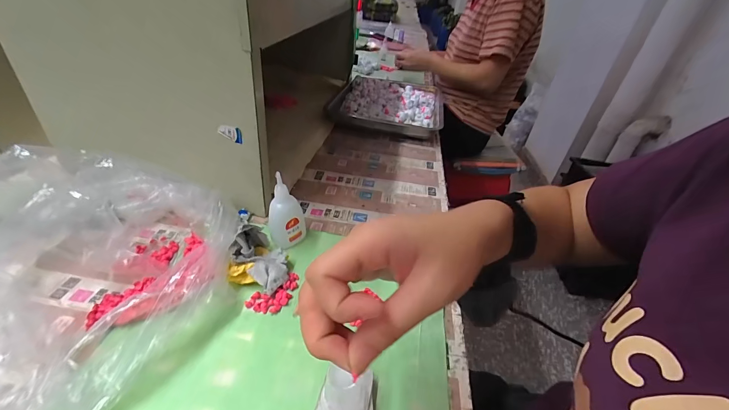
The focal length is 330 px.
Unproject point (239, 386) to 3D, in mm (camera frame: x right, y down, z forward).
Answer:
(-103, 149, 271)

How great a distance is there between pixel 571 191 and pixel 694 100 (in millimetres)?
1194

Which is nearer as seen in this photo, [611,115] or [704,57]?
[704,57]

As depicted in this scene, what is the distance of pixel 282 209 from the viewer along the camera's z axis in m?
0.39

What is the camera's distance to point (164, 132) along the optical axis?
1.676ft

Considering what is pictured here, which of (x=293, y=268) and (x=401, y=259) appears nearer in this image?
(x=401, y=259)

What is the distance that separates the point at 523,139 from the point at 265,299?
164.6 centimetres

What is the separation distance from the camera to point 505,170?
982 millimetres

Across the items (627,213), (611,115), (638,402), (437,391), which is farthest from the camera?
(611,115)

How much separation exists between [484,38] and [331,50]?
1.153 feet

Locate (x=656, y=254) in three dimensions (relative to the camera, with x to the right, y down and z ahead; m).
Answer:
(0.178, 0.030, 0.201)

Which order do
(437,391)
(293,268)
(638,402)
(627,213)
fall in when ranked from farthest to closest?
(293,268) → (437,391) → (627,213) → (638,402)

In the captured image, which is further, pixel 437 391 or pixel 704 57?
pixel 704 57

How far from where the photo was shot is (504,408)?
37.7 cm

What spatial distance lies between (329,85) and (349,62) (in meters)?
0.07

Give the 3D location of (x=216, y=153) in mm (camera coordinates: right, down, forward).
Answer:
(-252, -88, 558)

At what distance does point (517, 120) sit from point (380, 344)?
170.1 centimetres

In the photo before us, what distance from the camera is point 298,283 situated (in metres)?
0.36

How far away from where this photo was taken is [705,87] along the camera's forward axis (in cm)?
104.1

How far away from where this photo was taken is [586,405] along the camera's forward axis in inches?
7.37

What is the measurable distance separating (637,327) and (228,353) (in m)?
0.30

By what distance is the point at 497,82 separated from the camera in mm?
818

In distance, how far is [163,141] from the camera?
0.52m
